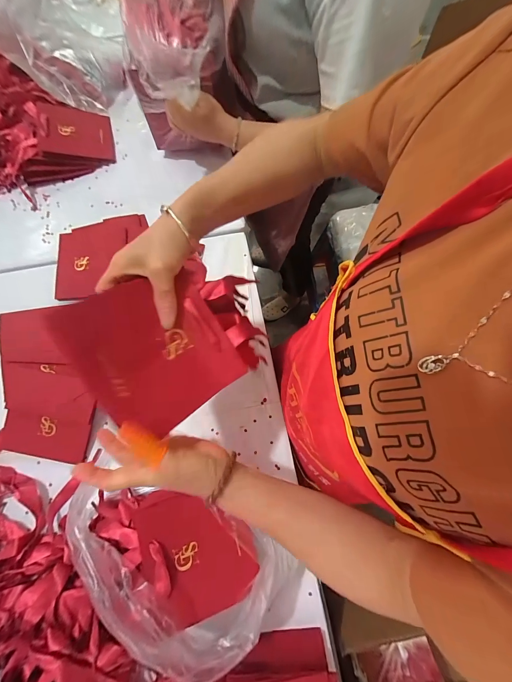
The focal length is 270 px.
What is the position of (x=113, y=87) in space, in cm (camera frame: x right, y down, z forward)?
(-33.5, -59.7, 64.0)

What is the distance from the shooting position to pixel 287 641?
1.232 ft

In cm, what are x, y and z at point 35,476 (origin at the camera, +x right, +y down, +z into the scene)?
(-36.7, 22.6, 45.3)

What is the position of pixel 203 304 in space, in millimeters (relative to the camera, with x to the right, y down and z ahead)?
(-55, -38, 284)

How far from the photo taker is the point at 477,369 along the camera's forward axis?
146 mm

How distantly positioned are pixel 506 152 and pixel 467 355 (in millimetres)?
110

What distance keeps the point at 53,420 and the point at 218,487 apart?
366 mm

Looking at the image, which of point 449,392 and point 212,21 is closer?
point 449,392

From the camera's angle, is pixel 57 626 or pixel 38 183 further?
pixel 38 183

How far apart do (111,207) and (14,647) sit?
73.0 cm

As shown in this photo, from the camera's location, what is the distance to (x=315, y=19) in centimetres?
38.5

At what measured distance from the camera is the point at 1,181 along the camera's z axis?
595mm

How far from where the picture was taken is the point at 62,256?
53.3 centimetres

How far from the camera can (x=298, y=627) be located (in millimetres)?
393

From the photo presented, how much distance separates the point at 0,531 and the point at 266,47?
2.867ft

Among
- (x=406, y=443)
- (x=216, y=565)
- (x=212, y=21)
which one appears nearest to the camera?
(x=406, y=443)

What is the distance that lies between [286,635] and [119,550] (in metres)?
0.27

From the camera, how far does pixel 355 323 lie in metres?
0.20

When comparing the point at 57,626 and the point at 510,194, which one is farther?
the point at 57,626

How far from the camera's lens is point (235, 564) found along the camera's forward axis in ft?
1.17

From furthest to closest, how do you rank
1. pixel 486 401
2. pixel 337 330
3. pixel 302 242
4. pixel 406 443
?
pixel 302 242 > pixel 337 330 > pixel 406 443 > pixel 486 401

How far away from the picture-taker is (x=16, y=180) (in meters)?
0.58

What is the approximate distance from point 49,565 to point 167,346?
40.1 centimetres
